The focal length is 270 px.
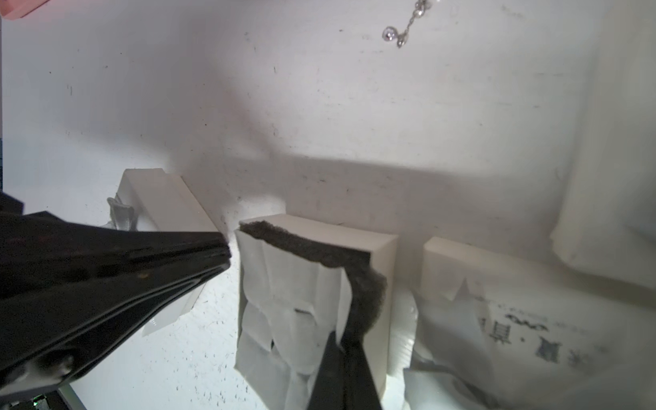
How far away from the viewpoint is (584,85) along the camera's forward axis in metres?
0.085

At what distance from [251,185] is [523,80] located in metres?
0.147

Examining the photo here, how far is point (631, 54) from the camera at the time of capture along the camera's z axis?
0.058 meters

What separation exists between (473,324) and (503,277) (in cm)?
1.8

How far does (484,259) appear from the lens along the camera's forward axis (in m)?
0.096

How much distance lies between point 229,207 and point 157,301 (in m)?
0.073

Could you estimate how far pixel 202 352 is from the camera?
216mm

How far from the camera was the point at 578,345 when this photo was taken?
78 mm

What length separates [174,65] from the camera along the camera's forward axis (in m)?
0.207

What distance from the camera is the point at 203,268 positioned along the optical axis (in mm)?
120

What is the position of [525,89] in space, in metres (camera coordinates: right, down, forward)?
(0.073, -0.040, 0.093)

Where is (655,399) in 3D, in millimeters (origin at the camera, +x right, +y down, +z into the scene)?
(87, 48, 69)

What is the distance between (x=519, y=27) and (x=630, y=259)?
3.19 inches

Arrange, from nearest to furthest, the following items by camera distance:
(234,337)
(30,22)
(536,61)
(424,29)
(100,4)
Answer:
1. (536,61)
2. (424,29)
3. (234,337)
4. (100,4)
5. (30,22)

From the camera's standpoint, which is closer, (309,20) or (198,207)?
(309,20)

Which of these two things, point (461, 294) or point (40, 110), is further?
point (40, 110)

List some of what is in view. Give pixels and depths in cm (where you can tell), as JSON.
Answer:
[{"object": "open white jewelry box", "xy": [384, 257]}, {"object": "printed plastic bag", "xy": [543, 329], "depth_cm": 8.2}]

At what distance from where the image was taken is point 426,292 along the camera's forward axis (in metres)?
0.102
